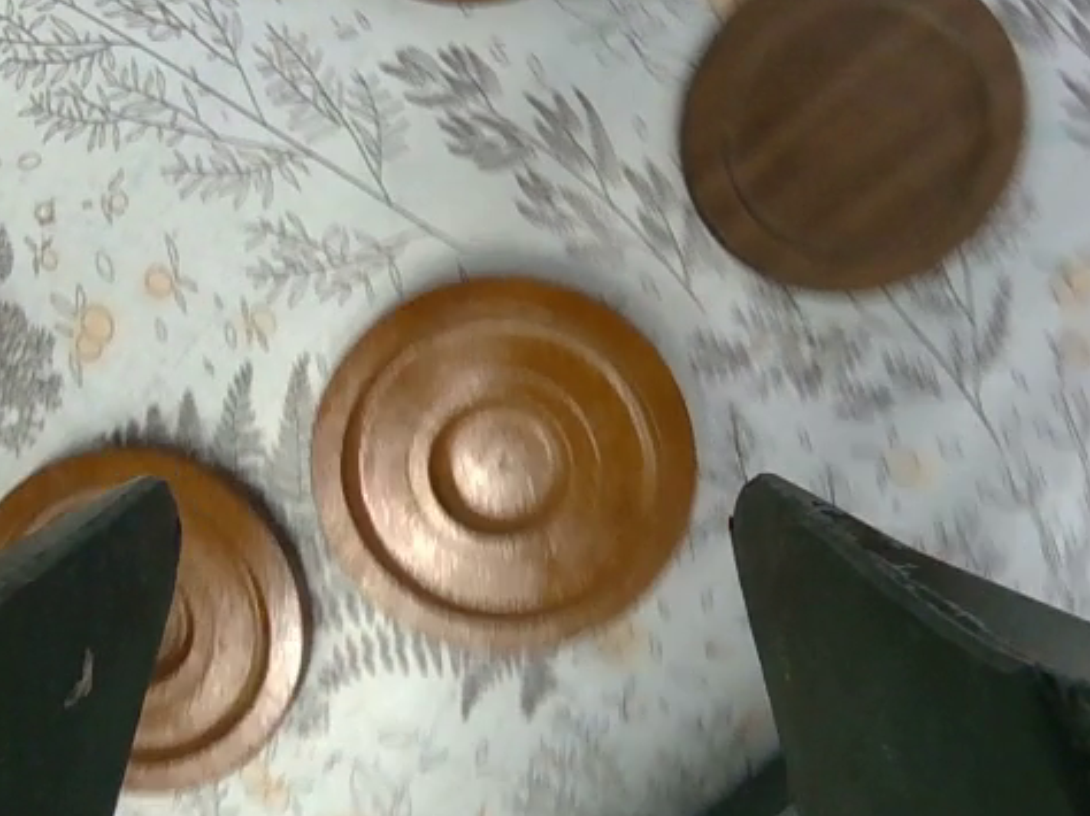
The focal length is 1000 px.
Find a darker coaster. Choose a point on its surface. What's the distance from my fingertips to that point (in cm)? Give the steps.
Where the fingertips would meet: pixel (454, 499), depth ≈ 14.9 cm
Darker coaster: pixel (502, 417), depth ≈ 28.3 cm
Ahead = object depth - fingertip depth = 28.3 - 14.9 = 13.4 cm
Right of the fingertips ≈ 1.3 cm
Down from the fingertips ≈ -0.7 cm
Distance = sqrt(ahead^2 + right^2 + down^2) = sqrt(13.4^2 + 1.3^2 + (-0.7)^2) = 13.5 cm
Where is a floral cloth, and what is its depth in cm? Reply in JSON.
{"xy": [26, 8], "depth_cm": 29.2}
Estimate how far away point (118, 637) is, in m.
0.12
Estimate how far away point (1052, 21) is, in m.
0.26
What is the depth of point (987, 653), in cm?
8.0
